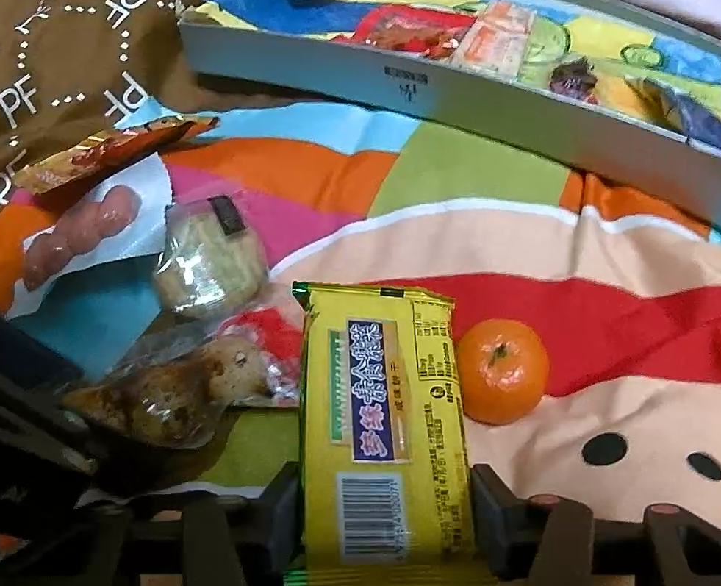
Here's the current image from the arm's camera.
Which is closest to the camera between the small orange mandarin near (503, 367) and the surface at (661, 26)?
small orange mandarin near (503, 367)
For this image, is the yellow rectangular biscuit packet near (389, 415) less than 0.2 m away from the camera? Answer yes or no.
Yes
What's the range from the camera to the shallow grey cardboard box near (456, 97), in metres? Just the number.
0.252
Quick sanity check: the dark blue packet near (706, 126) more than 0.098 m out from the camera? Answer yes or no.
Yes
The surface at (347, 121) is it farther from camera than the surface at (323, 329)? Answer yes or no.
Yes
What's the camera's distance to the surface at (113, 2), in metres? Just the number.
0.312
How far does the surface at (486, 132) lie from the point of view of this shot, in metres? Just the number.
0.256
